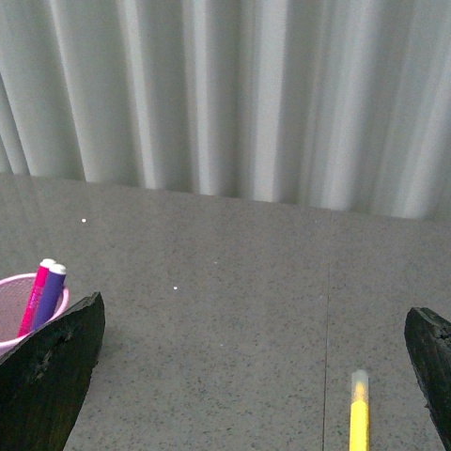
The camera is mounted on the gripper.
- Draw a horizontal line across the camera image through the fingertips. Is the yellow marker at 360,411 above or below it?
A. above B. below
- B.
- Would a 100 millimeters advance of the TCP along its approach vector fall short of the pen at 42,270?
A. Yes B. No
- A.
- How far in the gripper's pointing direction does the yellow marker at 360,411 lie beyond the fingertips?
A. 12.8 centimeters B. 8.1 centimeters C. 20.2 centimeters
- A.
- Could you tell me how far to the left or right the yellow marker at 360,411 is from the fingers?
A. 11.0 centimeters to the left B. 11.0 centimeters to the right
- B.
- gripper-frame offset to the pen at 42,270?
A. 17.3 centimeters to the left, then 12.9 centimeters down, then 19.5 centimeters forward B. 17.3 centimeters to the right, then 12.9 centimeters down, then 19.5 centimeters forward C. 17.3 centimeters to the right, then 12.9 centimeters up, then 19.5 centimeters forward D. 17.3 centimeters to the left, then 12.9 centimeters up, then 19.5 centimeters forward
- A.
